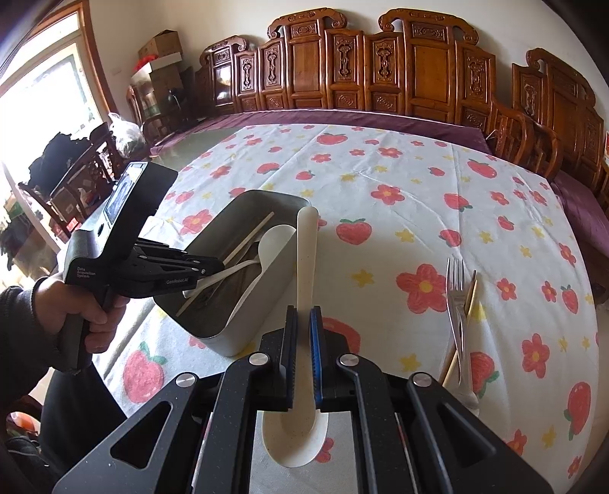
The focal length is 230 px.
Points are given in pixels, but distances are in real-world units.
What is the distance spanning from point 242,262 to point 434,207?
306 millimetres

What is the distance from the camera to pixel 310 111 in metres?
1.109

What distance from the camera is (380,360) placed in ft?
0.665

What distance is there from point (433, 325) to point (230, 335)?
0.673 feet

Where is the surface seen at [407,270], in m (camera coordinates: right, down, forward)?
(0.127, 0.017, 0.264)

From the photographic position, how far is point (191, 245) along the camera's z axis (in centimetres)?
27.5

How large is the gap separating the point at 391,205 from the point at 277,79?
1.354 metres

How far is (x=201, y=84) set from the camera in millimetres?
1413

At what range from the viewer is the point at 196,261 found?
0.754ft

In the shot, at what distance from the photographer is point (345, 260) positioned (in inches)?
11.38

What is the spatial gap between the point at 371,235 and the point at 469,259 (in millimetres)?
142

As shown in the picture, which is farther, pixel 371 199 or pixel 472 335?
pixel 371 199

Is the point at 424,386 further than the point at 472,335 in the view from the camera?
No

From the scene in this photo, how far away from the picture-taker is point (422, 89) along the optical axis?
32.64 inches

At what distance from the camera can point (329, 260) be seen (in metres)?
0.293

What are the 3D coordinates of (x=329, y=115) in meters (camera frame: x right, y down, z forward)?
(0.134, -0.706, 1.018)

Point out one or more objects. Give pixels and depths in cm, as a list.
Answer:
- tin (266, 280): 22.9 cm
- strawberry tablecloth (380, 170): 41.5 cm
- metal fork (456, 297): 22.5 cm
- white spoon (306, 251): 14.0 cm

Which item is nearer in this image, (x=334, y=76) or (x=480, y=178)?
(x=480, y=178)
